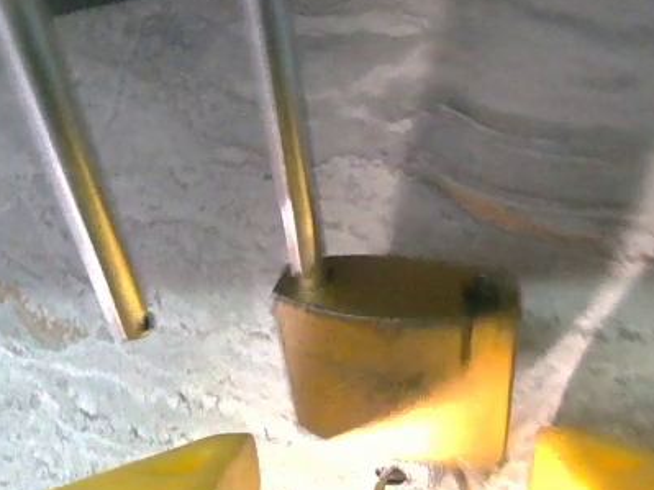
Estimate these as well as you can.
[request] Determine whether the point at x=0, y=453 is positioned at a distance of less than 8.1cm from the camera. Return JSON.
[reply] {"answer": false}
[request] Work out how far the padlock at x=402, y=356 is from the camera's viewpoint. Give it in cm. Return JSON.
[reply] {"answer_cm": 7.5}
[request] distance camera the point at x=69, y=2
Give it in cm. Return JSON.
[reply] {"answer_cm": 11.7}
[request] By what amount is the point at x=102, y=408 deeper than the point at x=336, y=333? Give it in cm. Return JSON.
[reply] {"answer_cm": 5.3}
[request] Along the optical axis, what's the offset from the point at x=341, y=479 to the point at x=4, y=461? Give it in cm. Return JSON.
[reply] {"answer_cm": 3.5}
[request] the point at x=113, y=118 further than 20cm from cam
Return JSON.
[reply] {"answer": false}
